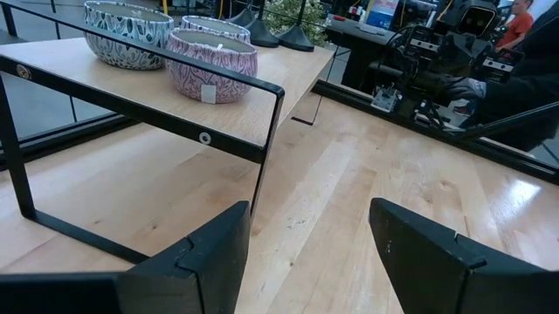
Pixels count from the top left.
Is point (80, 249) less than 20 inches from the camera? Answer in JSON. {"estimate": true}
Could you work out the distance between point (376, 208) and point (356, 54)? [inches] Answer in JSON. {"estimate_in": 39.9}
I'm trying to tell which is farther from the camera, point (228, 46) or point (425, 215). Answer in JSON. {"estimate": "point (425, 215)"}
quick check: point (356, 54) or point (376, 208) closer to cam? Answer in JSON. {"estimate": "point (376, 208)"}
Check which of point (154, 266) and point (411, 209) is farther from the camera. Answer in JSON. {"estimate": "point (411, 209)"}
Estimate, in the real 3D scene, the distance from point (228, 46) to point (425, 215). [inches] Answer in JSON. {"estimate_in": 13.8}
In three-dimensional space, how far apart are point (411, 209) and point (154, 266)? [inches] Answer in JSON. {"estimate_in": 16.0}
